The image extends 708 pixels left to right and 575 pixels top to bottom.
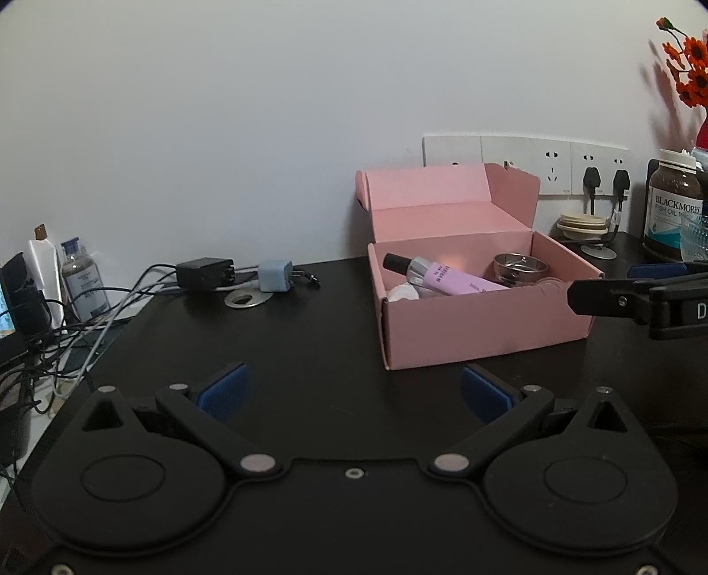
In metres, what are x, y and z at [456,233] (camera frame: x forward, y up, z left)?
(0.317, 0.056, -0.102)

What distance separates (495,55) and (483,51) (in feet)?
0.064

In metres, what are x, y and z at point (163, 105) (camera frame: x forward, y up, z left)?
(0.366, 0.267, 0.278)

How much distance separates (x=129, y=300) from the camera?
1.322ft

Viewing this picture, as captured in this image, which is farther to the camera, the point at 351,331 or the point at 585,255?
the point at 585,255

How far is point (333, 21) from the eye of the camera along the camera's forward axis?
343 mm

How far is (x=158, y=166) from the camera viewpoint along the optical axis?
403mm

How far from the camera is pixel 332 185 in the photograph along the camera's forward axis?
1.437 ft

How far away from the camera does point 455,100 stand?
397 mm

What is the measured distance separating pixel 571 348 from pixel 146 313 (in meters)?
0.460

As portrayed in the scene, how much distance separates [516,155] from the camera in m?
0.423

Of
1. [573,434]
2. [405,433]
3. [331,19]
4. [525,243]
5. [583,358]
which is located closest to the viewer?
[573,434]

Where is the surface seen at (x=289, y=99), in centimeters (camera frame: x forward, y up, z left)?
(38.6, 25.4, 8.8)

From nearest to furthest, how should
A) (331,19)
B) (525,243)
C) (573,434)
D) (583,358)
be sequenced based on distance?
(573,434) < (583,358) < (525,243) < (331,19)

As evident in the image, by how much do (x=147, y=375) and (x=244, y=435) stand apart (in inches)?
5.07

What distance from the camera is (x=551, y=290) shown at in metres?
0.203

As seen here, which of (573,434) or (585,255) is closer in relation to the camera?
(573,434)

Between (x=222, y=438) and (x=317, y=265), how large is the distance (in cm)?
38.5

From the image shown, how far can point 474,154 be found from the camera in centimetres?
42.3

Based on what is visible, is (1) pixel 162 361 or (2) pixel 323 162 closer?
(1) pixel 162 361

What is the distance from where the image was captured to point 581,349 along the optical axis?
0.217m

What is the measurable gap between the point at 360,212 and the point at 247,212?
0.162 metres

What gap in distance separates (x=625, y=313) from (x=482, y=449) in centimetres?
12.3
